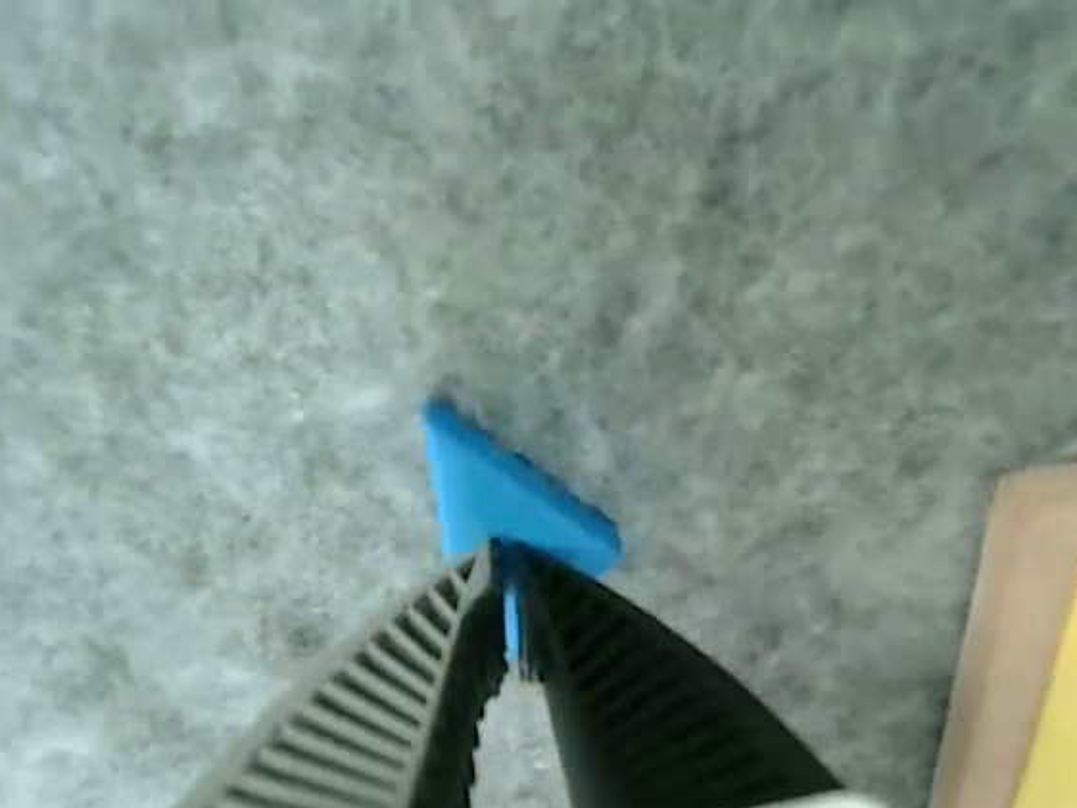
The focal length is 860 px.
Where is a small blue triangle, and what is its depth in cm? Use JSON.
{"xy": [503, 488], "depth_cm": 10.9}
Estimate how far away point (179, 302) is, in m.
0.099
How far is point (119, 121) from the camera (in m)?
0.088
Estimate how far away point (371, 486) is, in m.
0.115
